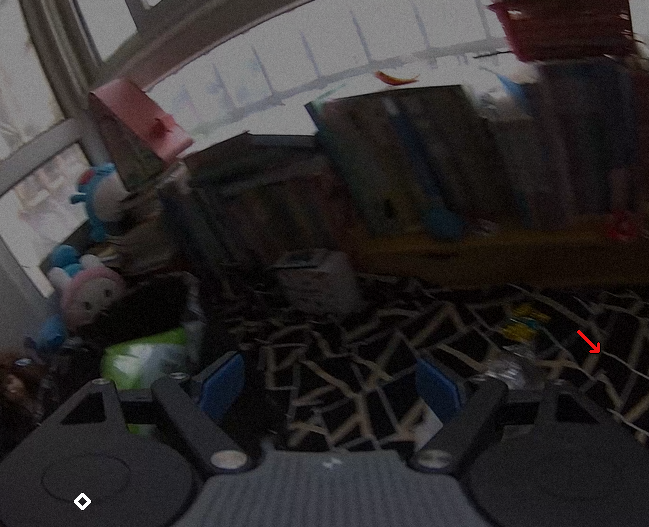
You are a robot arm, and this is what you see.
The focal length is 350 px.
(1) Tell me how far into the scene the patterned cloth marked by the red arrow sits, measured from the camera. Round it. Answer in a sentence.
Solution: It's 34 cm away.
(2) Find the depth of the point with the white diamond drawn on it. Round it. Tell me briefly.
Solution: Roughly 4 cm from the viewpoint.
